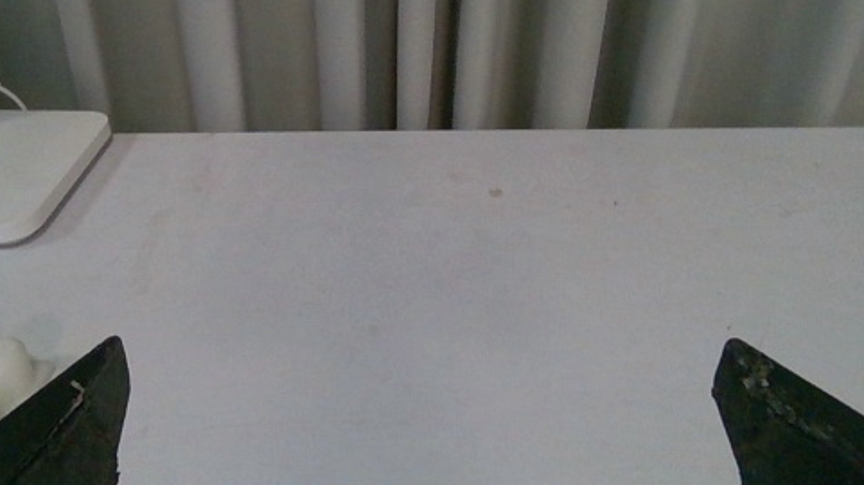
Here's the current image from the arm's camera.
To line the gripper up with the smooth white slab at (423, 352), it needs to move 27 millimetres to the right.
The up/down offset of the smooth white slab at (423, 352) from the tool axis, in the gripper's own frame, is 166 millimetres down.
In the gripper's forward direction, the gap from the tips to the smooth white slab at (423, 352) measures 182 millimetres.
